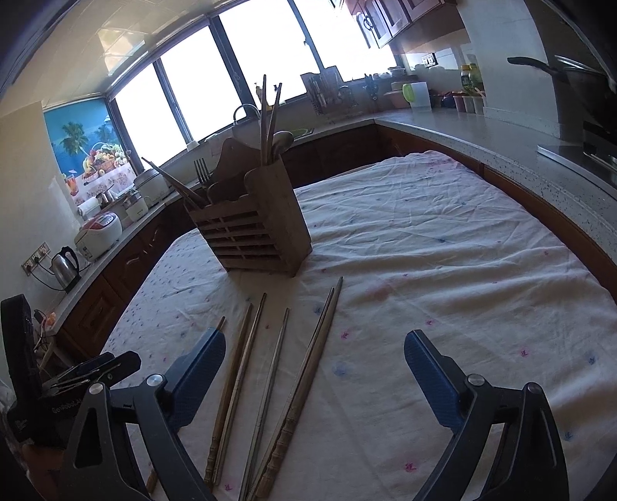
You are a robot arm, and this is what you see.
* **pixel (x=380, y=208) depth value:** 35.5cm
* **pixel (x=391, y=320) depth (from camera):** 19.6cm
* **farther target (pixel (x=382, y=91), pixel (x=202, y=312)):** pixel (x=382, y=91)
